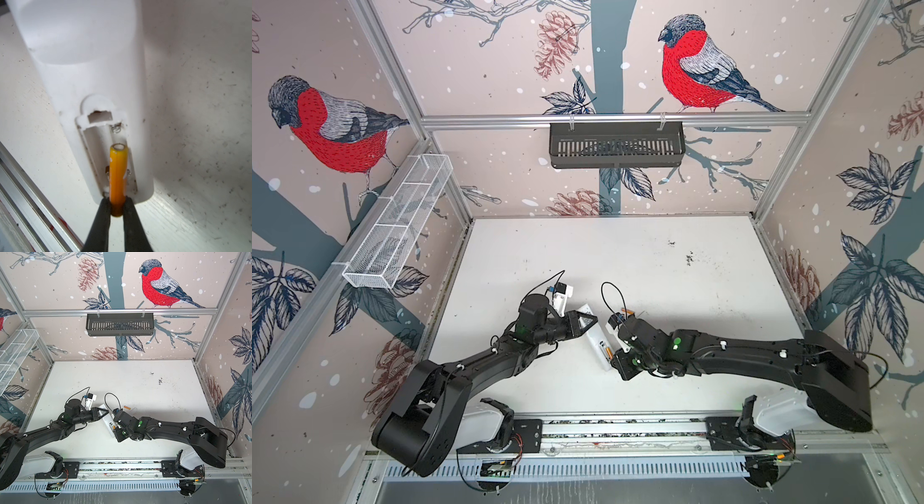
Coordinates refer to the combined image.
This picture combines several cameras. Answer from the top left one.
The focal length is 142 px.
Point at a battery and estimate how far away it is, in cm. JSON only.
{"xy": [118, 172], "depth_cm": 7.8}
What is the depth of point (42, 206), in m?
0.189
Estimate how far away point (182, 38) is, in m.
0.130
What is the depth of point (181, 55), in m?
0.130
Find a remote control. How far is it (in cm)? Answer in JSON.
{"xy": [86, 65], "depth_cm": 5.7}
